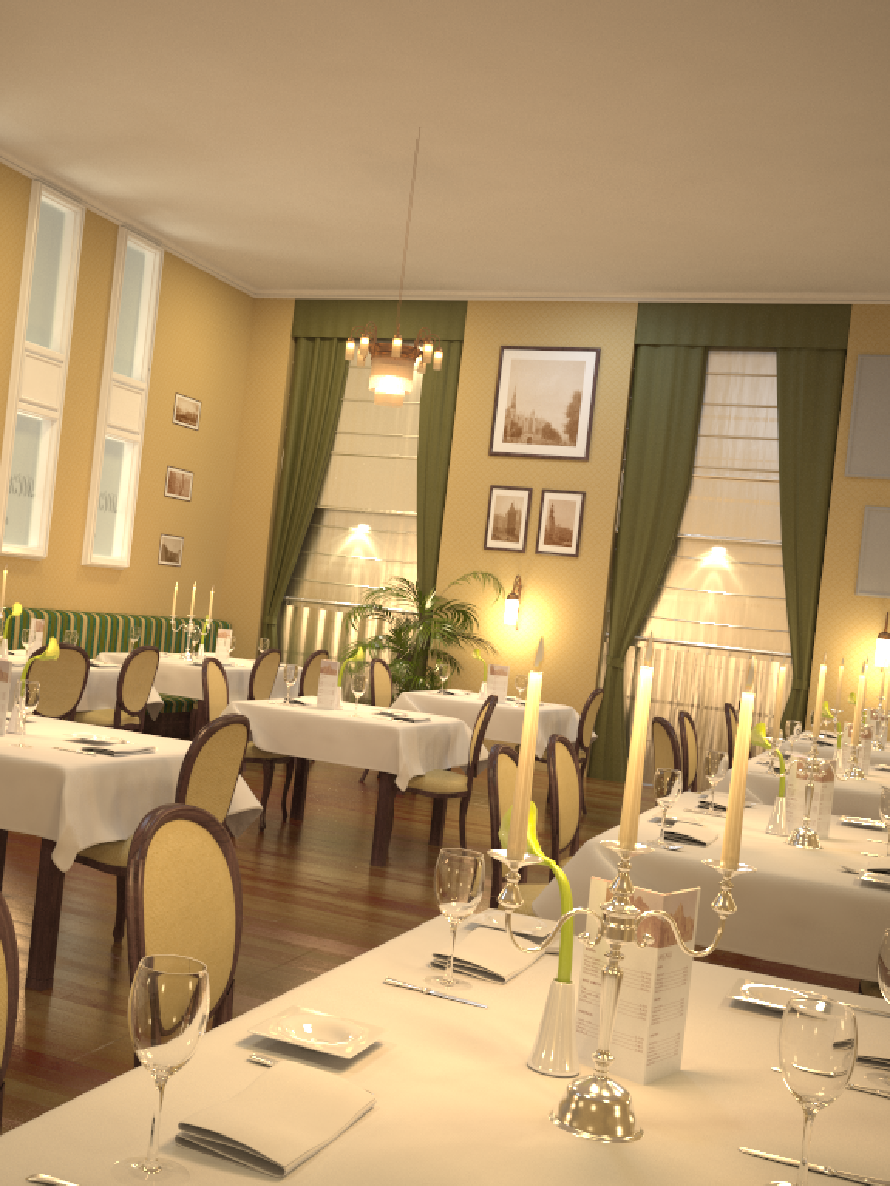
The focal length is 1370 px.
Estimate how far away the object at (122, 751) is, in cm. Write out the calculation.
Edge pixels: (82, 750), (154, 752)
Physical size ≈ 26.1 cm
Apparent size = √((154 - 82)² + (752 - 750)²) = 72 px
Depth = focal length · physical size / apparent size = 1370 · 26.1 / 72 = 496.6 cm
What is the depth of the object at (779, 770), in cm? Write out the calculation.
Edge pixels: (765, 723), (781, 836)
Physical size ≈ 39.3 cm
Apparent size = √((781 - 765)² + (836 - 723)²) = 114 px
Depth = focal length · physical size / apparent size = 1370 · 39.3 / 114 = 472.3 cm
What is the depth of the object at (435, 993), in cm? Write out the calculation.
Edge pixels: (384, 979), (486, 1006)
Physical size ≈ 17.7 cm
Apparent size = √((486 - 384)² + (1006 - 979)²) = 106 px
Depth = focal length · physical size / apparent size = 1370 · 17.7 / 106 = 228.8 cm
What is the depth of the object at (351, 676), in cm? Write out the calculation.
Edge pixels: (354, 647), (356, 707)
Physical size ≈ 34.9 cm
Apparent size = √((356 - 354)² + (707 - 647)²) = 60 px
Depth = focal length · physical size / apparent size = 1370 · 34.9 / 60 = 796.9 cm
